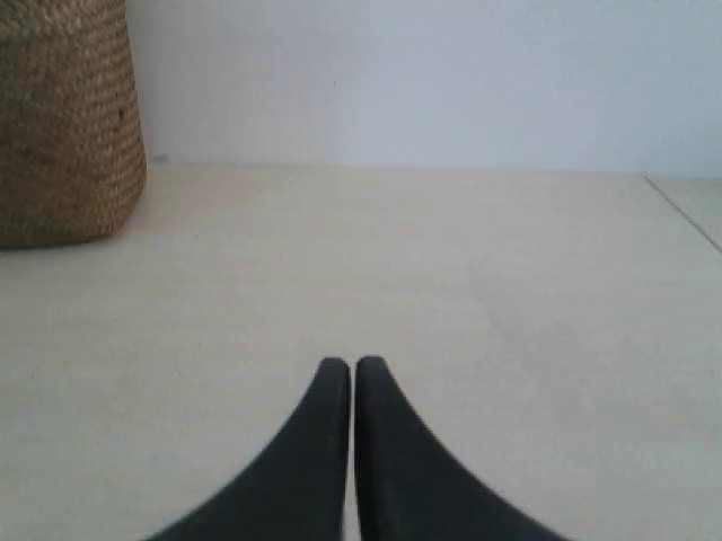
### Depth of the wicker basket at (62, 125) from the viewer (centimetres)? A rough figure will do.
About 45 centimetres.

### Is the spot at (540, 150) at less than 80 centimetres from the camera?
Yep.

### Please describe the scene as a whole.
The photo shows a largely bare, pale surface in front of a plain, light-coloured wall. A brown woven basket, only partly in view, stands at the upper left. Two dark, pointed gripper fingers extend into view from the bottom edge, and nothing is held between them.

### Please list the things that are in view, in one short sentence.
A brown woven basket, a pale flat surface, a plain light wall and two dark gripper fingers are in view.

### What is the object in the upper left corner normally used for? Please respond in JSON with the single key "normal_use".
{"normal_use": "holding or storing items"}

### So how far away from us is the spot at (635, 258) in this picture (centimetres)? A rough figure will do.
About 52 centimetres.

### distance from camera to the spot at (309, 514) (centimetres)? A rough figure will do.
About 6 centimetres.

